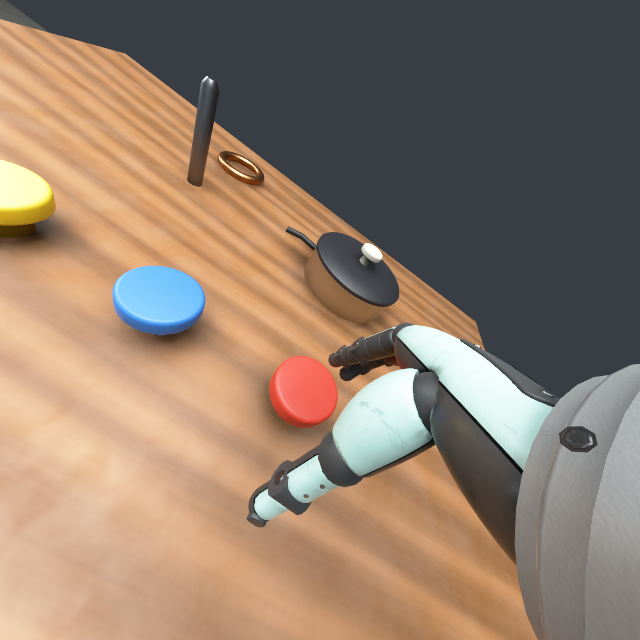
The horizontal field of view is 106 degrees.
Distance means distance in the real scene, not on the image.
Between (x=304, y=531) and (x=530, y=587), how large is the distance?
0.668ft

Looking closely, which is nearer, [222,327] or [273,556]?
[273,556]

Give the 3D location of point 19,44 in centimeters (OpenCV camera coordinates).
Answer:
(-46.7, -42.8, 37.2)

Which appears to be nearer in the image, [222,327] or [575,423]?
[575,423]

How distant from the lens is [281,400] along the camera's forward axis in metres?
0.200

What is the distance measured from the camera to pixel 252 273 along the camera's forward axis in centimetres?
33.4

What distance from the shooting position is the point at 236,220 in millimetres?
389

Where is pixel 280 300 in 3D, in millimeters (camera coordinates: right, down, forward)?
(-55, -27, 330)

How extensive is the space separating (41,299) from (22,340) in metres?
0.038

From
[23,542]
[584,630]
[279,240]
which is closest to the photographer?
[584,630]

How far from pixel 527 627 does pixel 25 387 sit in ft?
1.575

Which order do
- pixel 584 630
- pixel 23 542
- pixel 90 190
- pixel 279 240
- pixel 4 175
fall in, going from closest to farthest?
pixel 584 630, pixel 23 542, pixel 4 175, pixel 90 190, pixel 279 240

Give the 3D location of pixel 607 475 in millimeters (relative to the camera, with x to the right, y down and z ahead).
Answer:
(34, 18, 28)

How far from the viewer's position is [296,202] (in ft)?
1.798

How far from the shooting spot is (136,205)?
30.0 centimetres

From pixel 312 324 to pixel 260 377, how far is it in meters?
0.114

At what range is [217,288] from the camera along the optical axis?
0.943 ft

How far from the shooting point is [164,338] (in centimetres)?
22.2

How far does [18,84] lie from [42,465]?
499mm

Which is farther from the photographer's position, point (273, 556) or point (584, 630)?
point (273, 556)

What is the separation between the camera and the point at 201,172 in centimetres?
37.5

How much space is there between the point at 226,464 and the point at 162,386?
8.2 cm

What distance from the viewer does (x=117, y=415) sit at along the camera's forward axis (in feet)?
0.569
